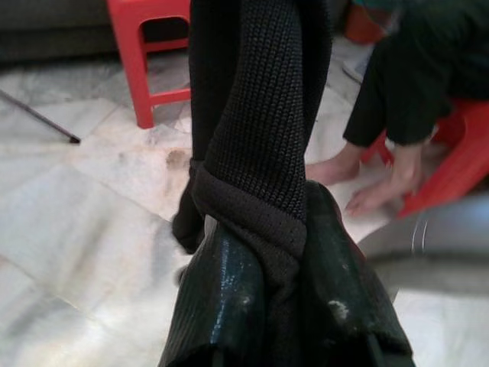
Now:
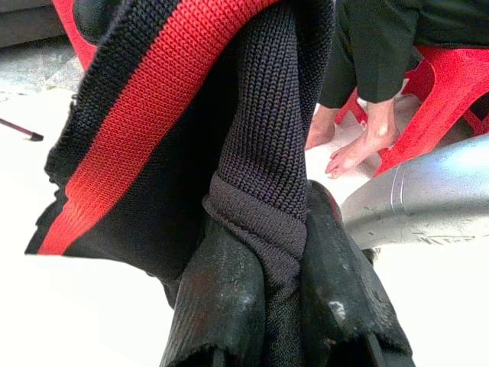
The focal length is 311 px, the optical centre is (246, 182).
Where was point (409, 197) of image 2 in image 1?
[431, 241]
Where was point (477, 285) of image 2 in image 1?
out of view
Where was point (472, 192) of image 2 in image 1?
out of view
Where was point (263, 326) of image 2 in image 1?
on the gripper
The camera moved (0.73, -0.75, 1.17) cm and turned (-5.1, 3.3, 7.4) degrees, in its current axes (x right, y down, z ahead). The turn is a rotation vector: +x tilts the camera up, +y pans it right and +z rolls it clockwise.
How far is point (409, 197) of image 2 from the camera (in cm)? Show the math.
Same point in image 1: (431, 241)
Lens distortion: small
Without the rotation = (431, 241) rotated by (5.1, -3.3, -7.4) degrees = (410, 189)
Disparity in y = 189 - 197 = -8 px, too small to triangulate
Depth ~ 31.4 cm
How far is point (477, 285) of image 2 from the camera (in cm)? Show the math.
Same point in image 1: out of view, so can't triangulate
Depth ~ 77.4 cm
